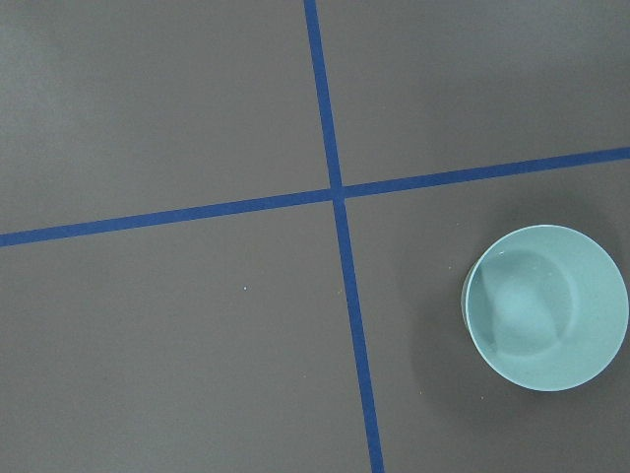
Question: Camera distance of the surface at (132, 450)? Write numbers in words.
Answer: Thirty-eight centimetres

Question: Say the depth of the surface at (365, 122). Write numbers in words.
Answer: Forty centimetres

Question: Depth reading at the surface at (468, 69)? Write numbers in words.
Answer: Forty centimetres

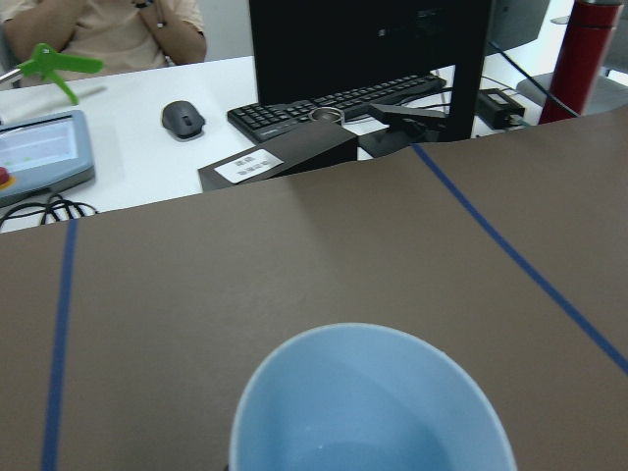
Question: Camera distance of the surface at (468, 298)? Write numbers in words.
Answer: Thirty-eight centimetres

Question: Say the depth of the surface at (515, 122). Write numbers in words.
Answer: Seventy-nine centimetres

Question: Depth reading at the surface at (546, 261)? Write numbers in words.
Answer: Forty-one centimetres

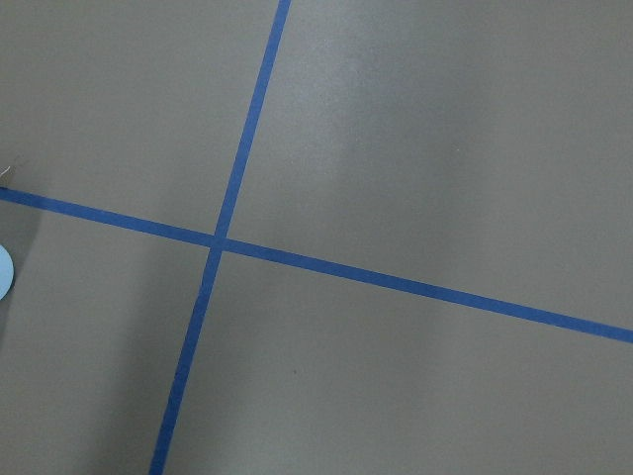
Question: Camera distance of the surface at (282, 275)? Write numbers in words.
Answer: Thirty-seven centimetres

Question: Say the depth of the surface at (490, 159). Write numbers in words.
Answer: Thirty-nine centimetres

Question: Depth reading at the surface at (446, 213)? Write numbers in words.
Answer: Thirty-eight centimetres

